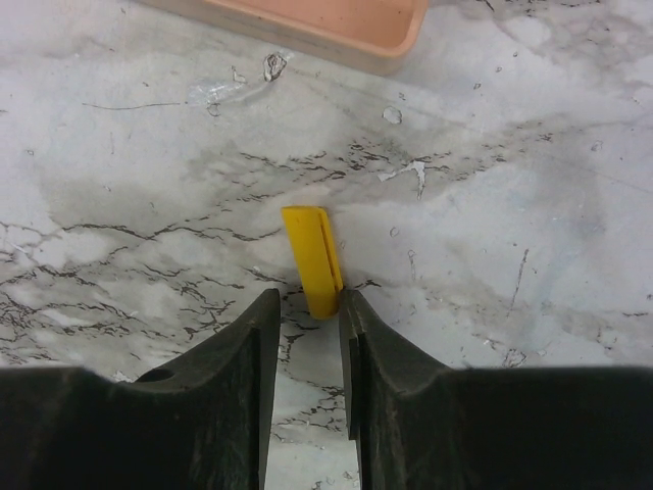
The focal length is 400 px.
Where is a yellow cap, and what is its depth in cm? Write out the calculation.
Position in the image: (307, 224)
Edges: (297, 265), (334, 254)
Apparent span = √((334 - 297)² + (265 - 254)²) = 39 px
Actual span ≈ 1.4 cm
Depth = focal length × actual span / apparent span = 400 × 1.4 / 39 = 14.4 cm
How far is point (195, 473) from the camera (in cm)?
6.1
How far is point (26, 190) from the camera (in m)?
0.151
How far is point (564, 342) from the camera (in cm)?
14.9
